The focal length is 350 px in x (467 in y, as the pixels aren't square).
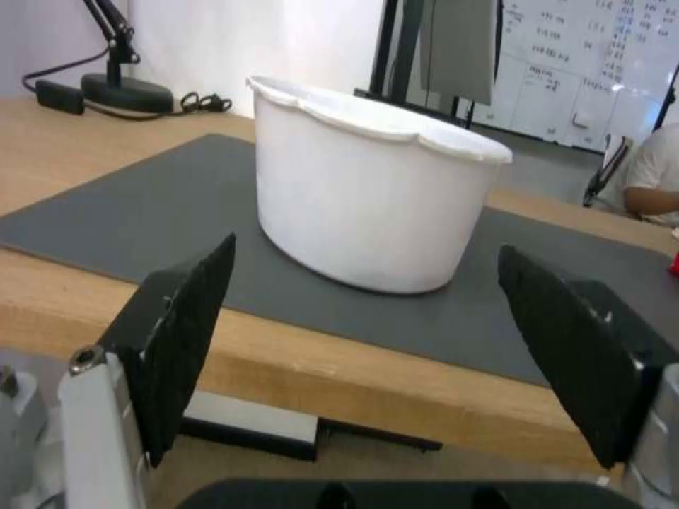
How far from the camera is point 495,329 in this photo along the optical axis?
10.61 inches

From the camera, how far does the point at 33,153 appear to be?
0.346m

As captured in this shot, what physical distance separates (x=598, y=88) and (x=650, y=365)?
11.302 feet

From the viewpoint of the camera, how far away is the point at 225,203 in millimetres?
346

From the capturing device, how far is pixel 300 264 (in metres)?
0.281

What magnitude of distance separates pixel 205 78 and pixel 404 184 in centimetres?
69.4

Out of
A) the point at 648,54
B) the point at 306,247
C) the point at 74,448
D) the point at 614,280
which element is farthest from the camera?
the point at 648,54

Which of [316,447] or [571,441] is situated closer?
[571,441]

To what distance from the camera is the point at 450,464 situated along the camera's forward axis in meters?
1.398

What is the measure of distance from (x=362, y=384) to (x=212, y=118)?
2.023 feet

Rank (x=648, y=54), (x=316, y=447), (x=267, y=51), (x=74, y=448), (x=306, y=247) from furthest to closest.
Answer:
(x=648, y=54) > (x=316, y=447) > (x=267, y=51) > (x=306, y=247) > (x=74, y=448)

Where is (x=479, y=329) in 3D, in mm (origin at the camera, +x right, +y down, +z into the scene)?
(110, 42, 265)

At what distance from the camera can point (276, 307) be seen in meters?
0.234

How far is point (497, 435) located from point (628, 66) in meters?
3.446

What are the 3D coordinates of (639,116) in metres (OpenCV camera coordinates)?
(2.463, -0.858, 2.771)

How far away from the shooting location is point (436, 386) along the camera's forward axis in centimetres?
21.2

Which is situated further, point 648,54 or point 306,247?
point 648,54

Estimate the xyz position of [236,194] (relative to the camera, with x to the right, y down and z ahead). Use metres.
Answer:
(-0.110, -0.051, 0.374)

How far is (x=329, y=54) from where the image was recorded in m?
0.757

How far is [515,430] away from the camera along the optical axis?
0.686 feet

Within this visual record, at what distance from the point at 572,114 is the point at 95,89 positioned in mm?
3231

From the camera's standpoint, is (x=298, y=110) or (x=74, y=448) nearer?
(x=74, y=448)

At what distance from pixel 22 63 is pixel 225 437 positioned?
957mm
